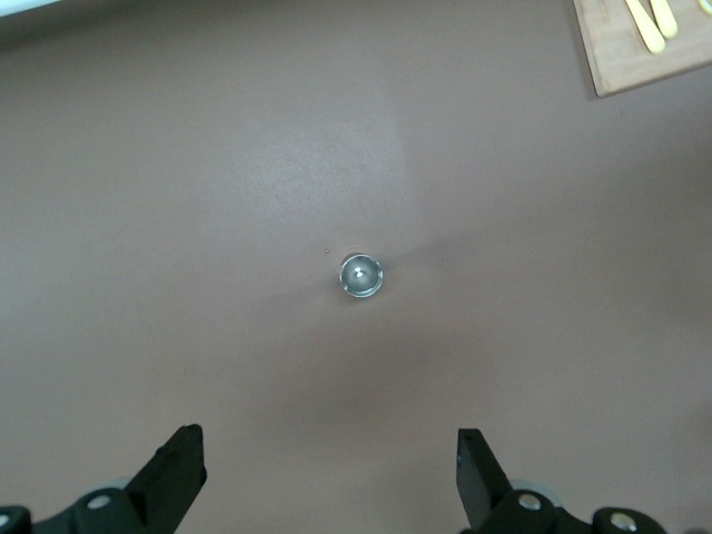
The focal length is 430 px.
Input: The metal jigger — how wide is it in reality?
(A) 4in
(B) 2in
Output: B
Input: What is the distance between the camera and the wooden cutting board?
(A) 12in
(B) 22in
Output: B
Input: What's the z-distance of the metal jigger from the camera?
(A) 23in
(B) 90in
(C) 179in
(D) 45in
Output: A
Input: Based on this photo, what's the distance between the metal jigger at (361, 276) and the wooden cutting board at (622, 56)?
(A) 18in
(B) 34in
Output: A
